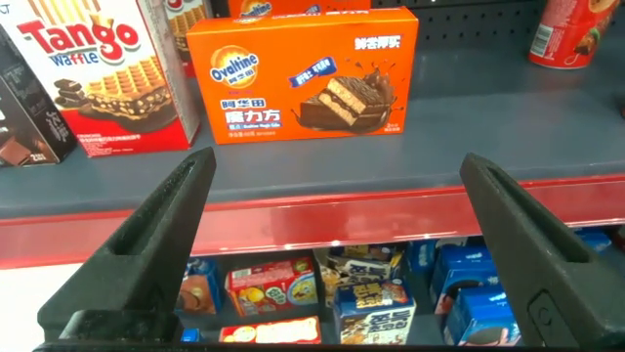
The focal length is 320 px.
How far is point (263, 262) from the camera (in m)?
0.590
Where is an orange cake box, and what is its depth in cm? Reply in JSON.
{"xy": [305, 73], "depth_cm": 25.8}
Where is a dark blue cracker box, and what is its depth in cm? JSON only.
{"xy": [374, 304], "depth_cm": 44.8}
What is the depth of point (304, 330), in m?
0.493
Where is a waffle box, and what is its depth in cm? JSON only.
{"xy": [270, 287], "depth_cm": 57.1}
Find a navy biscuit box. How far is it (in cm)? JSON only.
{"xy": [465, 265], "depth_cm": 53.2}
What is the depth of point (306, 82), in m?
0.262
